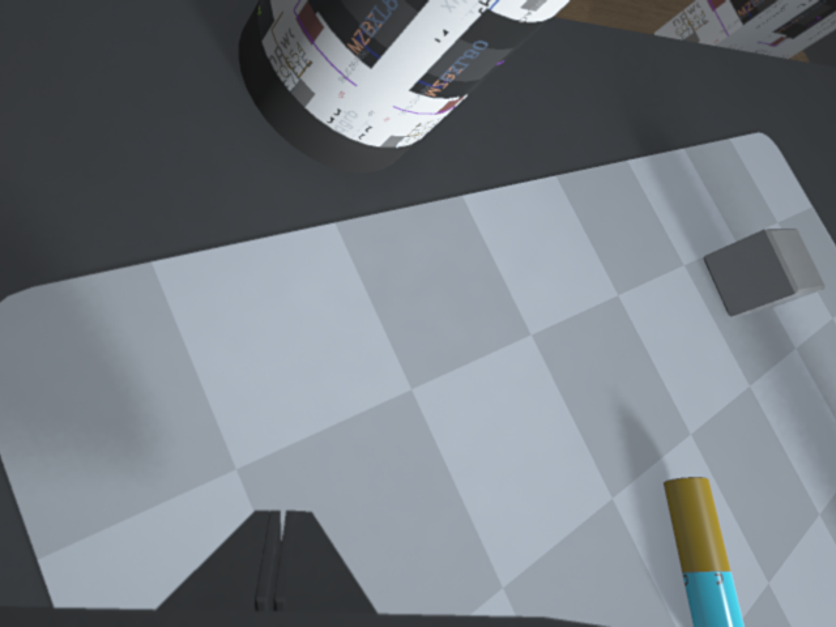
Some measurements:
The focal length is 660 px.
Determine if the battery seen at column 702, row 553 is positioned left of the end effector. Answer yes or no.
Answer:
No.
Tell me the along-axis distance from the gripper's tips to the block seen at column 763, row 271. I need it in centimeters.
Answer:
Approximately 16.8 cm.
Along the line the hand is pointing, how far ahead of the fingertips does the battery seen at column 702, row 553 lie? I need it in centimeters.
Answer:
Approximately 6.8 cm.
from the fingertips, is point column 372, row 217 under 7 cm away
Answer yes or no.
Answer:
No.
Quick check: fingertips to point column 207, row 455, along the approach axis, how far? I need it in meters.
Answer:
Approximately 0.022 m.
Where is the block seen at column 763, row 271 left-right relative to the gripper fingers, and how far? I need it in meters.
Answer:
Right: 0.194 m.
